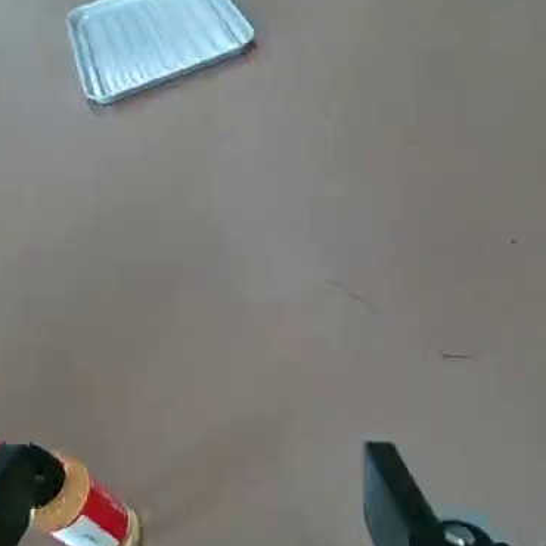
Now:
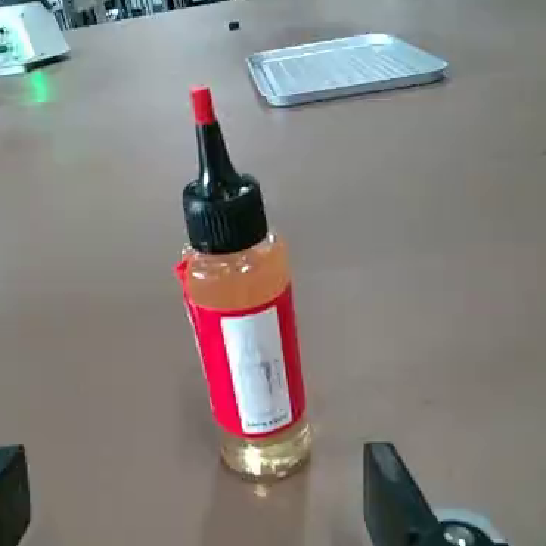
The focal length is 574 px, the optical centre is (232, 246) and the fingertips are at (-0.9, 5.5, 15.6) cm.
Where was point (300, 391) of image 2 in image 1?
[120, 525]
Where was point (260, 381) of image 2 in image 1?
[89, 542]
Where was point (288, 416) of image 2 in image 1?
[116, 542]
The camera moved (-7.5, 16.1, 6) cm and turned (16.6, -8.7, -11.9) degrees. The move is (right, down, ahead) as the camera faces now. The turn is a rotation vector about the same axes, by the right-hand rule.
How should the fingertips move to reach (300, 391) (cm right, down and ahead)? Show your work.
Match in image 1: (120, 525)
Lens distortion: small
Without the rotation = (120, 525) rotated by (-16.6, 8.7, 11.9) degrees = (111, 730)
Shift in y = 730 - 391 = 339 px
Pixels from centre = 730 - 246 = 484 px
Depth = (focal length × move down - pixels from centre × move ahead) / shift = (574 × 16.1 - 484 × 6) / 339 = (9241.4 - 2904) / 339 = 6337.4 / 339 = 18.7 cm
Right of the camera = (x - centre x) × depth / focal length = (300 - 232) × 18.7 / 574 = 2.2 cm
Down from the camera = (y - centre y) × depth / focal length = (391 - 246) × 18.7 / 574 = 4.7 cm
From the fingertips = (right, down, depth) - fingertips = (2.2, 4.7, 18.7) - (-0.9, 5.5, 15.6) = (3.1, -0.8, 3.1) cm
Would the fingertips close on that exact spot? no
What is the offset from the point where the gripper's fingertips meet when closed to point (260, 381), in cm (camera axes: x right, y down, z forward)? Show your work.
Match in image 1: (89, 542)
Lens distortion: small
Without the rotation = (89, 542) rotated by (-16.6, 8.7, 11.9) degrees = (72, 741)
Shift in y = 741 - 381 = 360 px
Pixels from centre = 741 - 246 = 495 px
Depth = (focal length × move down - pixels from centre × move ahead) / shift = (574 × 16.1 - 495 × 6) / 360 = (9241.4 - 2970) / 360 = 6271.4 / 360 = 17.4 cm
Right of the camera = (x - centre x) × depth / focal length = (260 - 232) × 17.4 / 574 = 0.8 cm
Down from the camera = (y - centre y) × depth / focal length = (381 - 246) × 17.4 / 574 = 4.1 cm
From the fingertips = (right, down, depth) - fingertips = (0.8, 4.1, 17.4) - (-0.9, 5.5, 15.6) = (1.7, -1.4, 1.8) cm
Would the fingertips close on that exact spot? no
